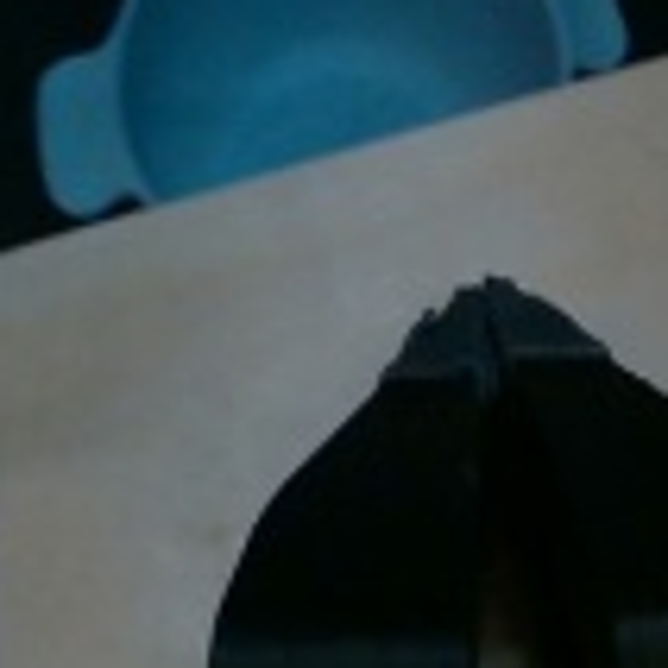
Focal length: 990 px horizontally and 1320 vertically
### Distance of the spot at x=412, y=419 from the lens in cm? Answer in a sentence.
The camera depth at the spot at x=412, y=419 is 10.1 cm.

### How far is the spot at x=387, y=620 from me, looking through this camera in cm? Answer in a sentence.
In camera coordinates, the spot at x=387, y=620 has a depth of 7.5 cm.

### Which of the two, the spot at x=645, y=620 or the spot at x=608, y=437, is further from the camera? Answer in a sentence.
Comparing how far the spot at x=645, y=620 and the spot at x=608, y=437 are from the camera, the farther is the spot at x=608, y=437.

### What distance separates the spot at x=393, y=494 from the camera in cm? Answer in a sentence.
The spot at x=393, y=494 sits 8.9 cm from the camera.

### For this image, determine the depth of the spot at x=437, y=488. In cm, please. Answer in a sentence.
The distance between the lens and the spot at x=437, y=488 is 8.9 cm.

